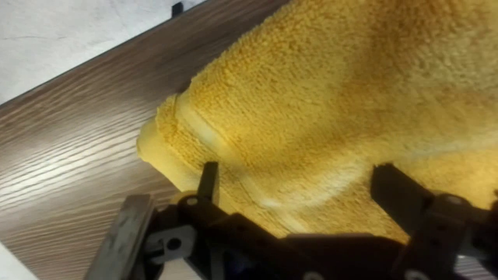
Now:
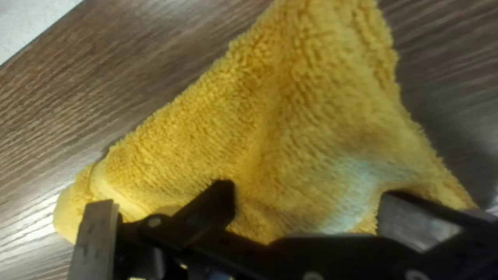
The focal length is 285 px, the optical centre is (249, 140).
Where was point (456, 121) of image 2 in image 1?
out of view
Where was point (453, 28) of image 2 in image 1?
out of view
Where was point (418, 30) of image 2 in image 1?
out of view
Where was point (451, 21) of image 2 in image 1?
out of view
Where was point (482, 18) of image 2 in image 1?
out of view
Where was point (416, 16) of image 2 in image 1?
out of view
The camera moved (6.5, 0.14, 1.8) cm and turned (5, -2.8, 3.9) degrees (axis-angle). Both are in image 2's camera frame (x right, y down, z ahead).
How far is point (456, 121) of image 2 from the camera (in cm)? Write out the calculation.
Match in image 1: out of view, so can't triangulate
Depth by eye ≈ 12.3 cm
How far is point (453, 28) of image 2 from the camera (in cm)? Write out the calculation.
Match in image 1: out of view, so can't triangulate
Depth by eye ≈ 11.0 cm
